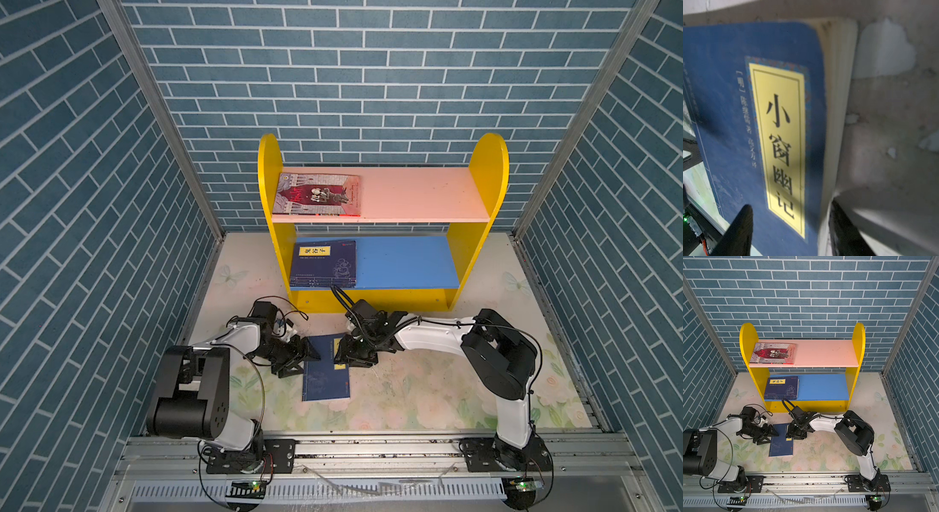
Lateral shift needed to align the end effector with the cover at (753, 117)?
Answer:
1.6 cm to the left, more or less.
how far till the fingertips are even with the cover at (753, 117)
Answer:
Roughly 1.0 cm.
